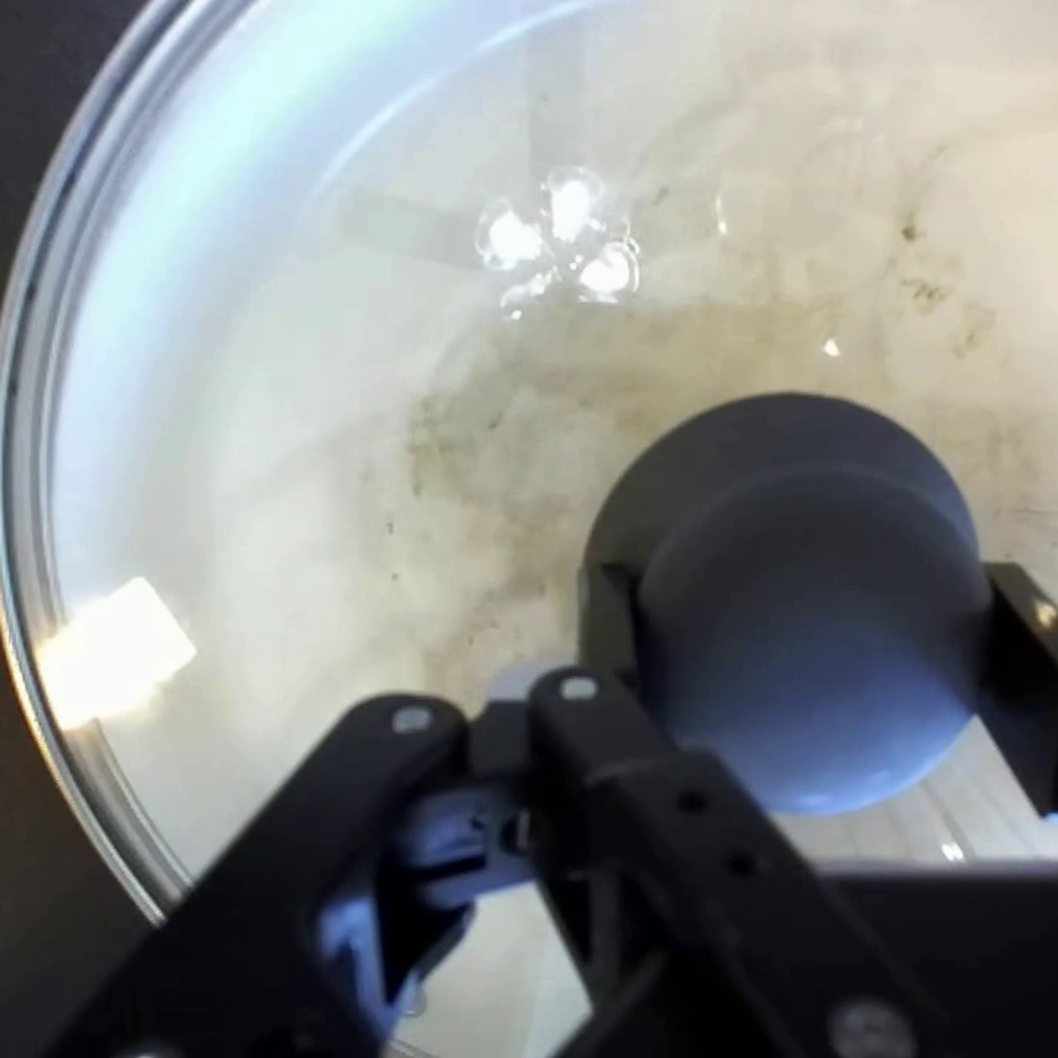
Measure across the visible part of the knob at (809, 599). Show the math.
Physical size ≈ 6.5 cm
Edge pixels: (637, 459), (964, 726)
Apparent size = √((964 − 637)² + (726 − 459)²) = 422 px
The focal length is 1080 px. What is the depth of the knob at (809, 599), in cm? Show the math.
Depth = focal length × physical size ÷ apparent size = 1080 × 6.5 ÷ 422 = 16.6 cm
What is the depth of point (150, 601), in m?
0.219
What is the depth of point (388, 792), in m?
0.105
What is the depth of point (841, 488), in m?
0.156
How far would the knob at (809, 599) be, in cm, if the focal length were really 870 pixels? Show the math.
Depth = focal length × physical size ÷ apparent size = 870 × 6.5 ÷ 422 = 13.4 cm
